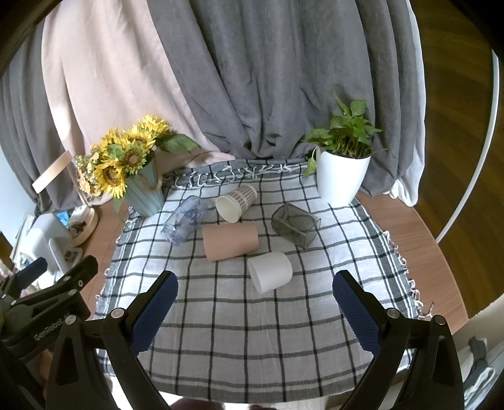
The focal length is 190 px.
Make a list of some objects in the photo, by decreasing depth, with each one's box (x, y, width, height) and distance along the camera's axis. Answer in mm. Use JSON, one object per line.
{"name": "gray-blue flower vase", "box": [124, 158, 41, 59], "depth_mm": 465}
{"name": "white cup", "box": [215, 184, 43, 39], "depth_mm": 451}
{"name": "white plant pot", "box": [316, 147, 54, 60], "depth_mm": 424}
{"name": "clear blue plastic cup", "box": [161, 196, 48, 50], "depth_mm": 421}
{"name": "clear gray square container", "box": [271, 203, 50, 46], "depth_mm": 395}
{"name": "green potted plant", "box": [302, 94, 80, 113], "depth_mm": 382}
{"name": "yellow sunflower bouquet", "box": [74, 115, 125, 83], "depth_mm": 333}
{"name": "white cup", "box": [247, 252, 46, 42], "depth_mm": 313}
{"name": "checkered tablecloth", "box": [95, 160, 322, 243], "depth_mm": 286}

